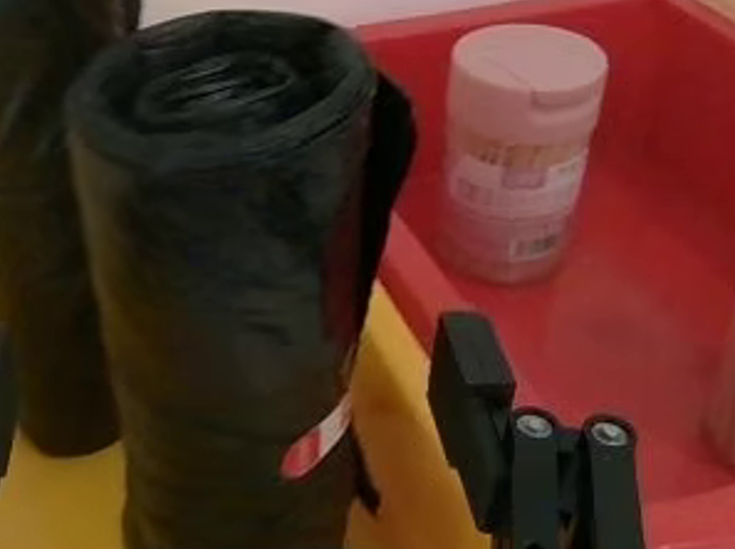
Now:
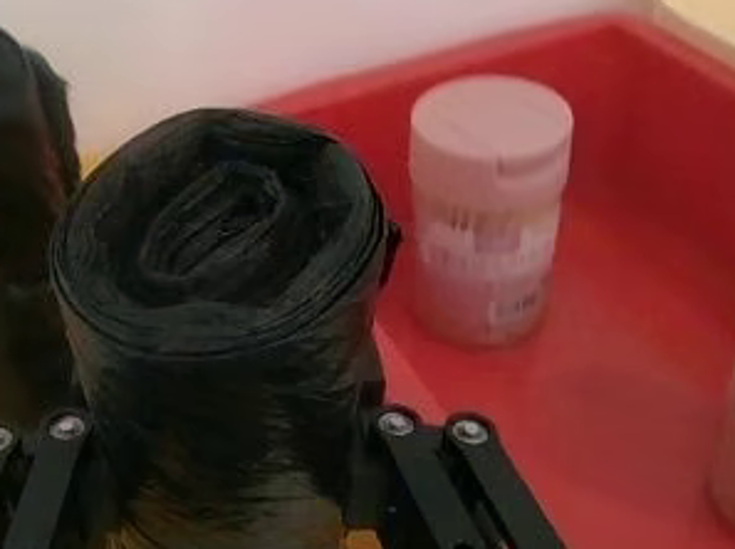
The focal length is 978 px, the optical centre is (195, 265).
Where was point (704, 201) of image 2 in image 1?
[727, 165]
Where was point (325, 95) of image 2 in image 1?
[370, 33]
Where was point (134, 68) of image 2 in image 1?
out of view
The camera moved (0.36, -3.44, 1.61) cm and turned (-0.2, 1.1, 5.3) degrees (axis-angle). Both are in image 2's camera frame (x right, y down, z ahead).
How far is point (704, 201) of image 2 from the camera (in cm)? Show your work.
Same point in image 1: (727, 165)
Lens distortion: small
Corrected for the turn = (727, 165) rotated by (0.2, -1.1, -5.3) degrees = (692, 115)
Parallax in y = 115 - 201 = -86 px
Pixels from centre = 115 - 265 = -150 px
Depth = (focal length × move down - pixels from centre × move ahead) / parallax = (978 × (-3.44) - (-150) × 1.61) / (-86) = (-3364.32 - (-241.5)) / (-86) = -3122.82 / (-86) = 36.3 cm
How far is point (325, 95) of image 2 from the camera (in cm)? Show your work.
Same point in image 1: (370, 33)
Lens distortion: small
Corrected for the turn = (370, 33) rotated by (0.2, -1.1, -5.3) degrees = (329, 16)
Parallax in y = 16 - 95 = -79 px
Pixels from centre = 16 - 265 = -249 px
Depth = (focal length × move down - pixels from centre × move ahead) / parallax = (978 × (-3.44) - (-249) × 1.61) / (-79) = (-3364.32 - (-400.89)) / (-79) = -2963.43 / (-79) = 37.5 cm
